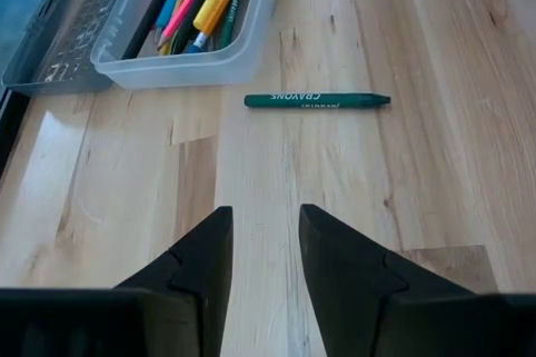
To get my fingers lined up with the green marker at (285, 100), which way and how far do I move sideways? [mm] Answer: 20 millimeters to the right
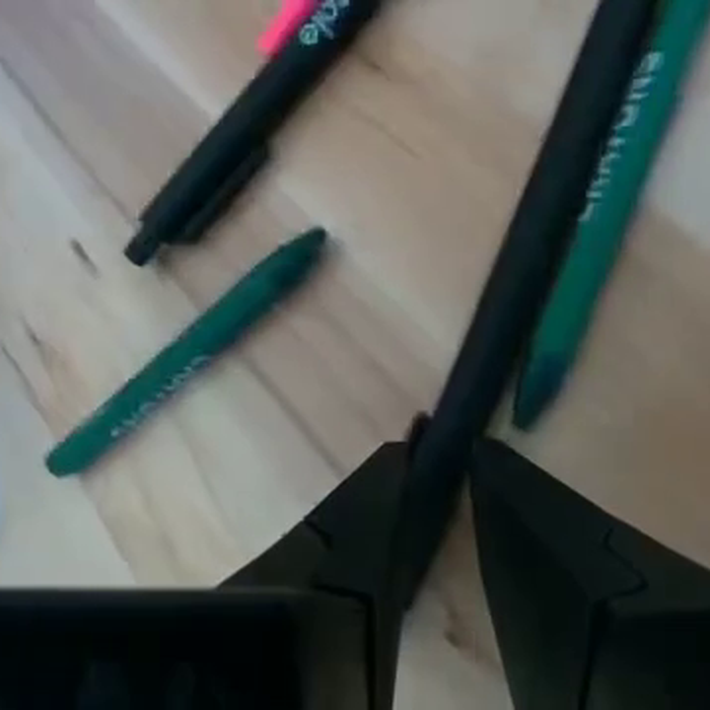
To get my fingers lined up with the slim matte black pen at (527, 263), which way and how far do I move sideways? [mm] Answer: 14 millimeters to the right
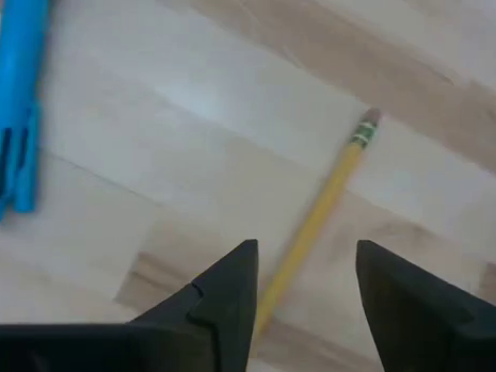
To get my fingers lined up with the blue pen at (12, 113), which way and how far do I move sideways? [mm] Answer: 112 millimeters to the left
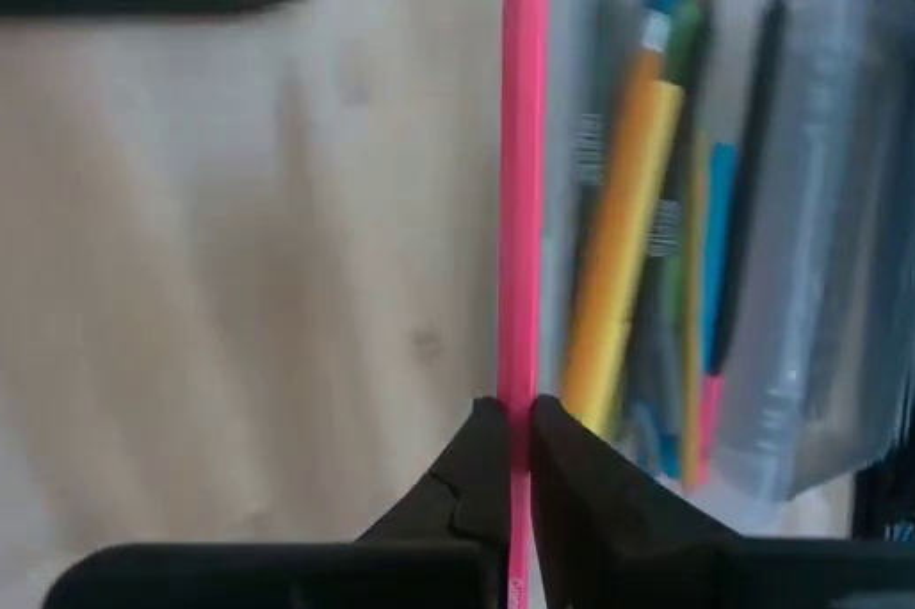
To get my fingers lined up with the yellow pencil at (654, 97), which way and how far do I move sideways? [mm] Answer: 50 millimeters to the right
